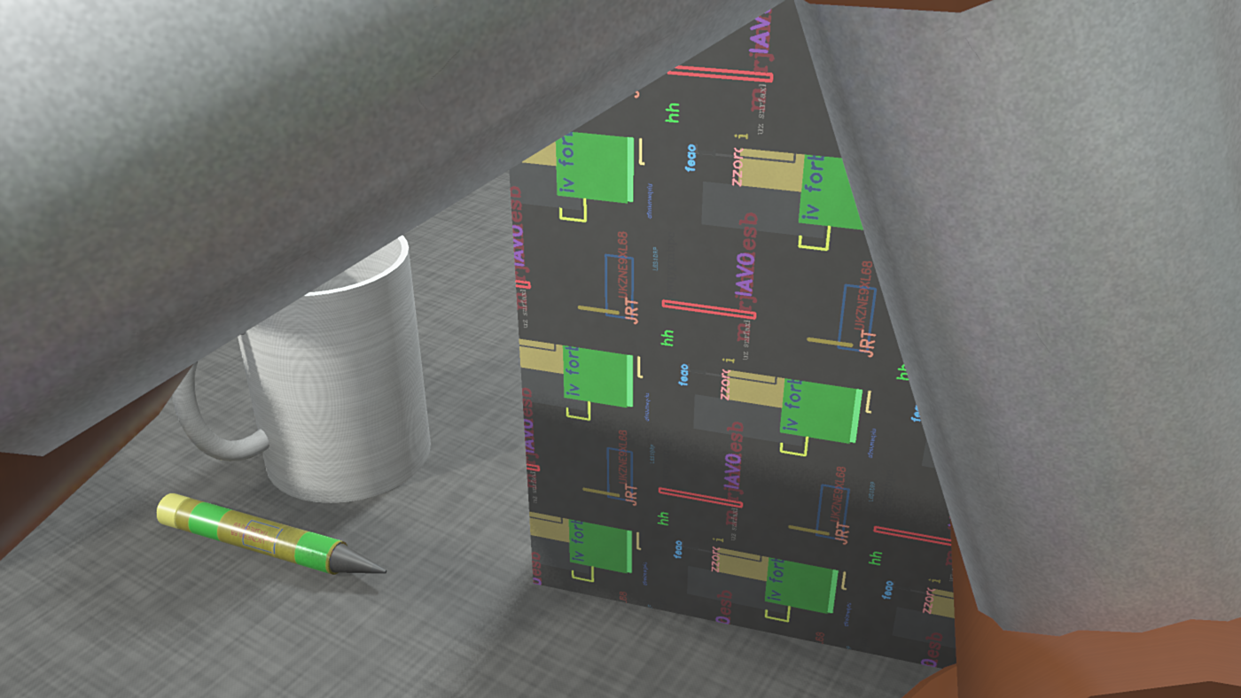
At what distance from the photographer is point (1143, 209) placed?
20.3cm

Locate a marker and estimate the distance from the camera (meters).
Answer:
(262, 536), 0.485 meters

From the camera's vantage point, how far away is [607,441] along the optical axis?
42.4 centimetres

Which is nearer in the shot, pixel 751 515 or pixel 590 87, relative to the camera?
pixel 590 87

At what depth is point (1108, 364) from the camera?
218 millimetres

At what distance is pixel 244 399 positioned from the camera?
606mm

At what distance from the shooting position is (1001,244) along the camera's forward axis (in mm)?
212

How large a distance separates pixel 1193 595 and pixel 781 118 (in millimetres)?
180

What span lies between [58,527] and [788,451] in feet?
1.154

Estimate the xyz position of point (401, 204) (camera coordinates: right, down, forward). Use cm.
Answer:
(-3.1, -2.0, 14.9)

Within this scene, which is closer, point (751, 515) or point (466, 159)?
point (466, 159)

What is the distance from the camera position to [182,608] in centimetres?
46.4

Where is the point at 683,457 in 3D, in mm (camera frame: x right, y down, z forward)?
(25, 42, 417)

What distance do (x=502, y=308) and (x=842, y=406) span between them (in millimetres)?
354

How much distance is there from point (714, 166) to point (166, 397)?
0.699 ft

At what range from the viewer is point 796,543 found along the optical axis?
422mm

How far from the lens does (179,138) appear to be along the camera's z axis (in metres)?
0.120

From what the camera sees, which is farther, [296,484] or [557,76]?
[296,484]
